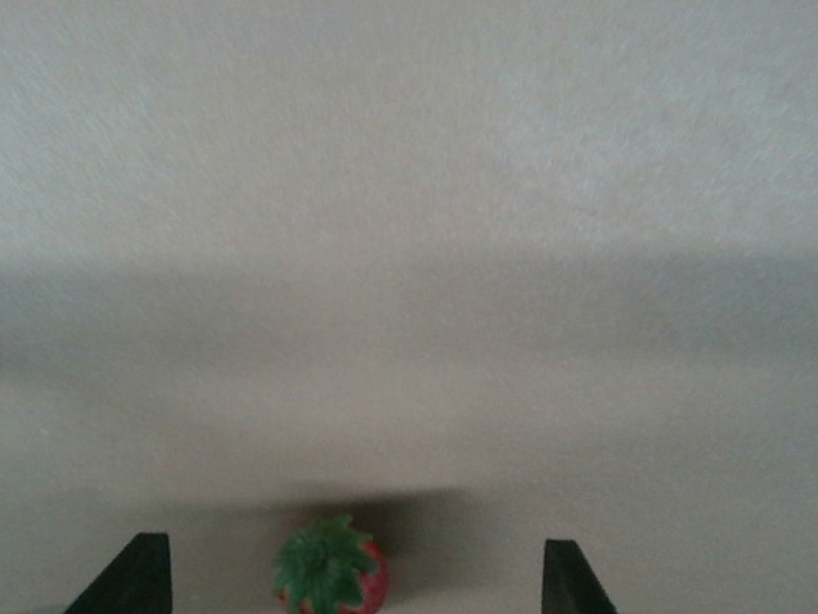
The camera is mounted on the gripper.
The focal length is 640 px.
Could you estimate how far the small red green-capped strawberry at (332, 572) is from the camera? A rough figure will do.
17 centimeters.
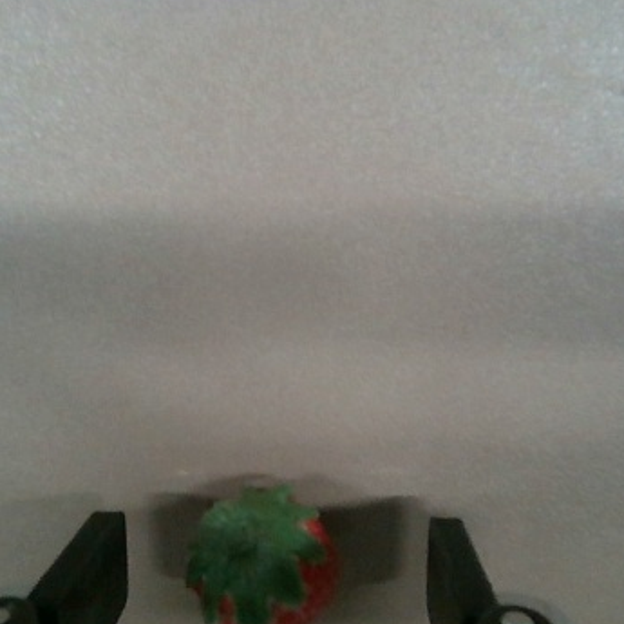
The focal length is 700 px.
Could you estimate how far the small red strawberry at (264, 559) is from the camera? A rough figure will do.
14 centimeters.
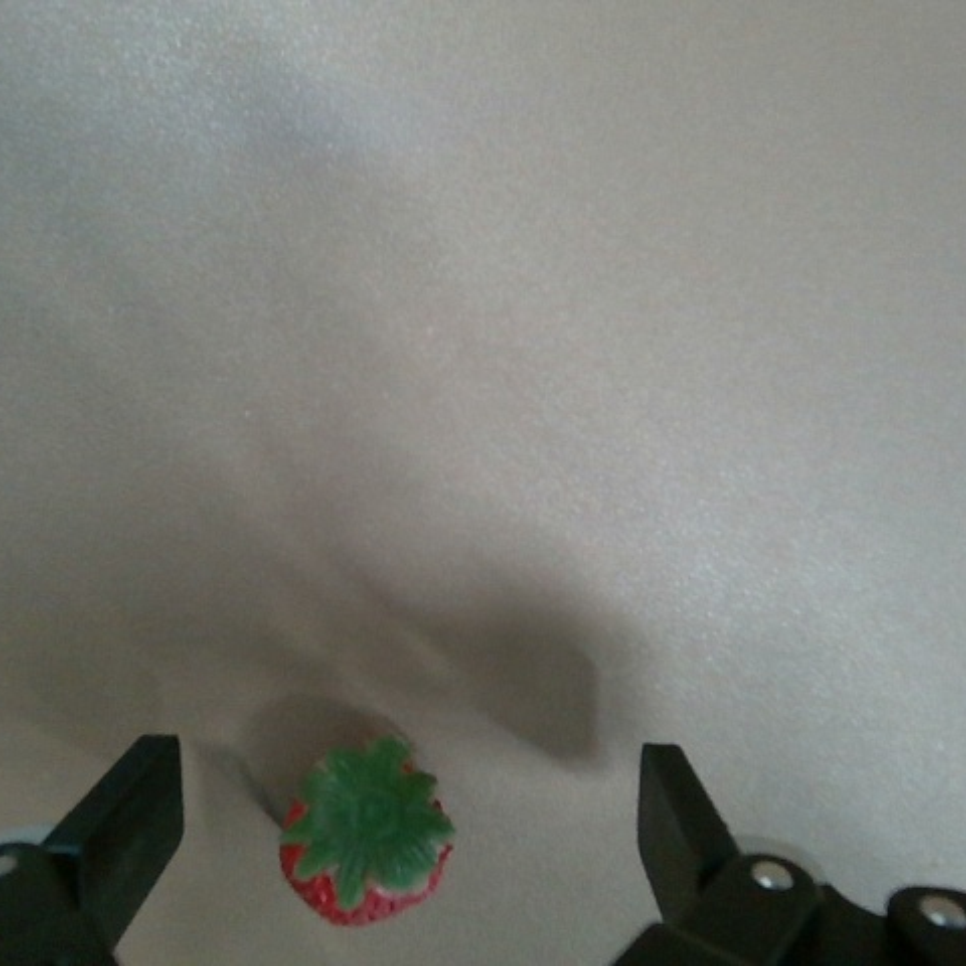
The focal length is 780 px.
Could you estimate how far the small red green-capped strawberry at (367, 834) is from the camera? A rough figure will do.
14 centimeters.
